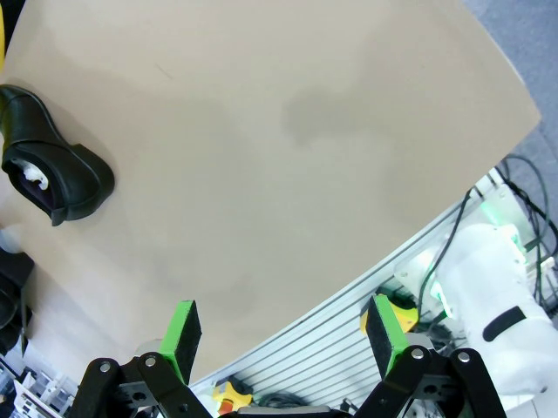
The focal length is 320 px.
1. Which is at a greater distance from the camera, the spot at pixel column 168, row 219 or the spot at pixel column 223, row 30?
A) the spot at pixel column 223, row 30 B) the spot at pixel column 168, row 219
B) the spot at pixel column 168, row 219
2. Which is at a greater distance from the camera, the spot at pixel column 391, row 165 or the spot at pixel column 376, row 258?
A) the spot at pixel column 391, row 165 B) the spot at pixel column 376, row 258
B) the spot at pixel column 376, row 258
3. Which is at a greater distance from the camera, the spot at pixel column 431, row 83 or the spot at pixel column 159, row 144?
A) the spot at pixel column 159, row 144 B) the spot at pixel column 431, row 83
A) the spot at pixel column 159, row 144
4. How far does the camera sit from the spot at pixel column 120, row 75?
A) 6 inches B) 12 inches
B) 12 inches
5. How far are the spot at pixel column 120, row 75 and the spot at pixel column 159, row 144 from each other?
A) 2 inches B) 4 inches
B) 4 inches
6. What is the distance between the spot at pixel column 168, row 219 and the spot at pixel column 223, row 30, measured point to point?
A) 16 inches B) 9 inches
B) 9 inches
